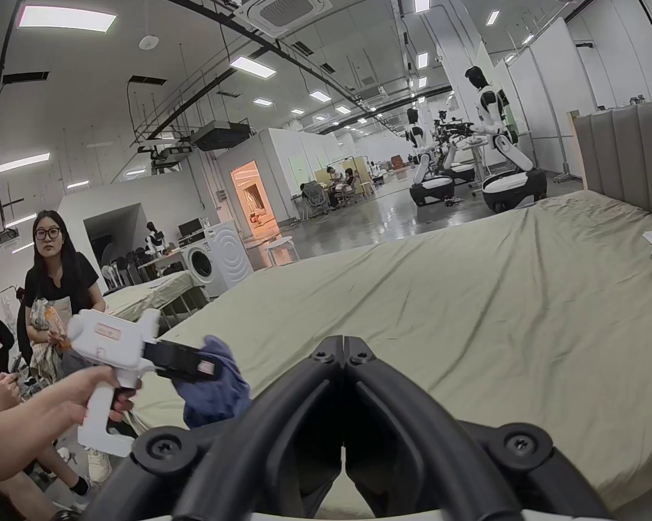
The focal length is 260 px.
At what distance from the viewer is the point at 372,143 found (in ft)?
24.809

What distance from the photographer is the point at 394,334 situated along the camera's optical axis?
556 mm

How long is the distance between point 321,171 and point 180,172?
468.8 centimetres

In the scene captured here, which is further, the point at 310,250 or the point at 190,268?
the point at 310,250

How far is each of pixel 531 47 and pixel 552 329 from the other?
371.8 cm

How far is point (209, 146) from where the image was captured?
688.8 centimetres

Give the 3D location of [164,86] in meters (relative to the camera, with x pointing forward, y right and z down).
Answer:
(5.381, -4.768, -4.805)

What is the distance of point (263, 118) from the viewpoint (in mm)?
7825

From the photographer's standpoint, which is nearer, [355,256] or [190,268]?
[355,256]

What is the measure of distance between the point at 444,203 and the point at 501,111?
70.60 inches

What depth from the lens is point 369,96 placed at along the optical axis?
7331 mm

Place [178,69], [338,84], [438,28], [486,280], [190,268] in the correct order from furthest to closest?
[338,84]
[178,69]
[438,28]
[190,268]
[486,280]

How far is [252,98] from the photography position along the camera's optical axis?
24.884 feet

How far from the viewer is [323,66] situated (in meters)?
6.976

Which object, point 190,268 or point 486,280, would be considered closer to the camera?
point 486,280

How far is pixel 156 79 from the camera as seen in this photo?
4.849 meters

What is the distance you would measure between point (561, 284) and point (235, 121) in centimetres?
927.4

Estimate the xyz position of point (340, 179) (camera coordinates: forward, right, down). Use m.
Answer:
(7.529, 0.437, -2.429)

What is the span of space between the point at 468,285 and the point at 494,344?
24.5 centimetres

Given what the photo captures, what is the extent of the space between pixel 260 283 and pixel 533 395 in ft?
4.187

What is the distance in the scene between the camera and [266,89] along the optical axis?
722.0 centimetres

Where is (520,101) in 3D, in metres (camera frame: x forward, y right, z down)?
(2.793, 3.112, -2.459)

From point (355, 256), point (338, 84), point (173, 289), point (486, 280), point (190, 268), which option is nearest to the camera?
point (486, 280)
